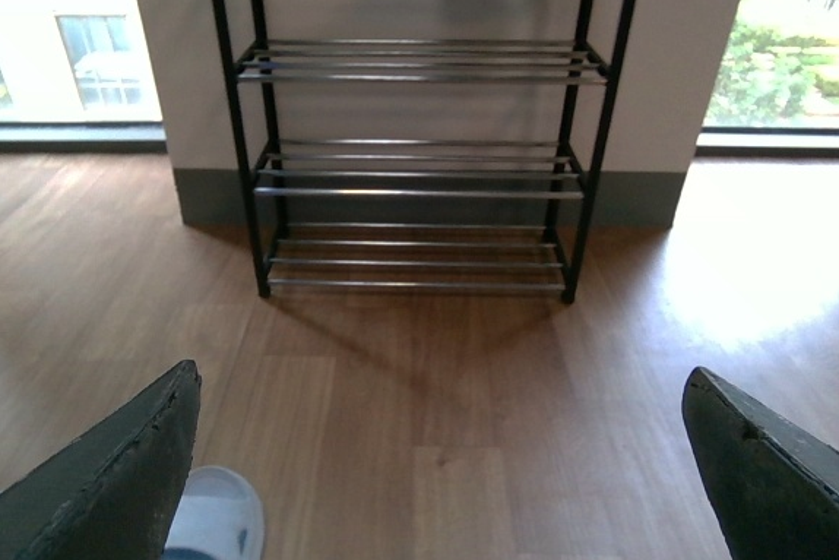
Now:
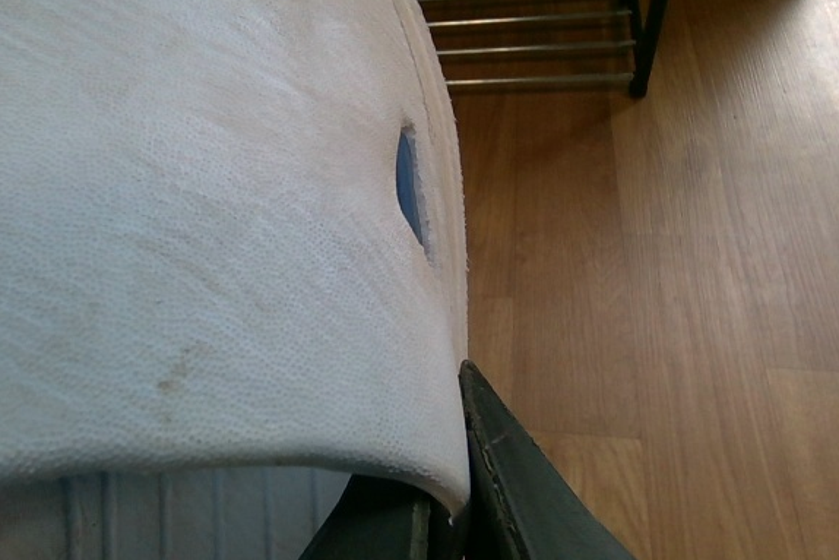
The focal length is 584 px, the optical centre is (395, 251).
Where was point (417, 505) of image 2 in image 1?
on the gripper
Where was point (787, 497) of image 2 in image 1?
out of view
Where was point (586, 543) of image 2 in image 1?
on the gripper
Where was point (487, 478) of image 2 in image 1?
on the gripper
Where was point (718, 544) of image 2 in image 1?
out of view
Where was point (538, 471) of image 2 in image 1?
on the gripper
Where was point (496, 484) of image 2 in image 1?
on the gripper
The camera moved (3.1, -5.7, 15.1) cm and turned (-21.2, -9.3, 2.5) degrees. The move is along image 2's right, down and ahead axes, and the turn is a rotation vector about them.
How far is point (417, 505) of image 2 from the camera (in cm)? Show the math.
Match in image 1: it moves with the camera, so can't triangulate
Estimated depth ≈ 6.3 cm
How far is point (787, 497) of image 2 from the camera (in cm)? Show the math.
Match in image 1: out of view, so can't triangulate
Estimated depth ≈ 44.0 cm
